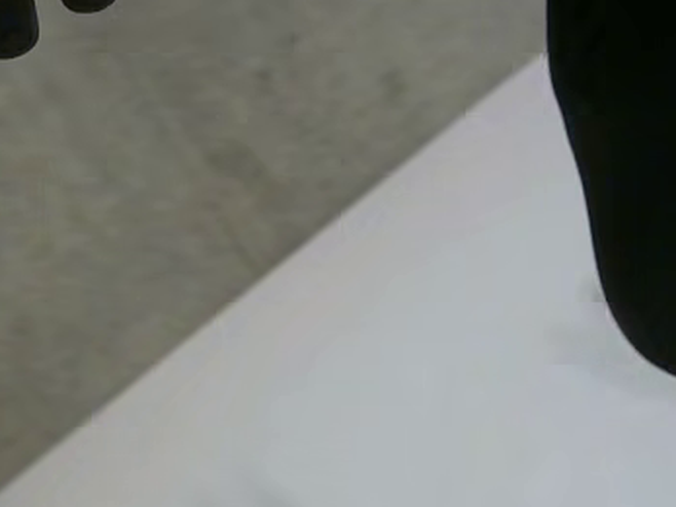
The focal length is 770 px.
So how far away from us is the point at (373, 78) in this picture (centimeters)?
Approximately 74.4 centimeters
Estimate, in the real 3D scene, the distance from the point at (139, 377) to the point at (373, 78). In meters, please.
Approximately 0.355 meters
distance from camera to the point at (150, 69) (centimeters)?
Approximately 62.9 centimeters
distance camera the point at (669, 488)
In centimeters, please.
Approximately 30.4 centimeters
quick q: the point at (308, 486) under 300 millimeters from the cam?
No
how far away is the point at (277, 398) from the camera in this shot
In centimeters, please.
Approximately 49.9 centimeters
